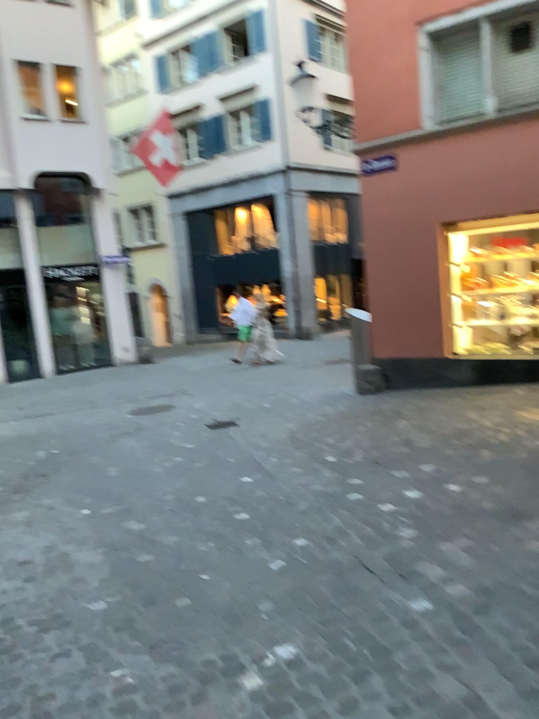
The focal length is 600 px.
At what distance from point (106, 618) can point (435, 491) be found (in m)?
2.47

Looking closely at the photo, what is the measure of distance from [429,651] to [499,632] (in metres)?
0.33

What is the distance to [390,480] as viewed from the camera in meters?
4.72

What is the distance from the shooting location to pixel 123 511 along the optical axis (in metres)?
4.55

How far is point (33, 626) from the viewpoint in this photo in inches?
114

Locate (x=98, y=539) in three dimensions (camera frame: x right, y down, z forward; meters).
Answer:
(-1.14, 1.26, 4.01)

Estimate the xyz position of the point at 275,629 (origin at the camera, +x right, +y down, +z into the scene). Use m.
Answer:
(0.03, 1.24, 2.67)

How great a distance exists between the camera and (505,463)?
478 cm

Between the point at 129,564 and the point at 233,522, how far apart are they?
83cm

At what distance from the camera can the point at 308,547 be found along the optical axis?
358cm

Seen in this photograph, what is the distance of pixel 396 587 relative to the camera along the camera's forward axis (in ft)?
9.73

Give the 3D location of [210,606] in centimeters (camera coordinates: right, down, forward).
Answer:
(-29, 126, 294)

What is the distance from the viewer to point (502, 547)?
10.8ft

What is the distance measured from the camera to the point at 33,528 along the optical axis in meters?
4.36

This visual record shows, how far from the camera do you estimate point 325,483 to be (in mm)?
4812
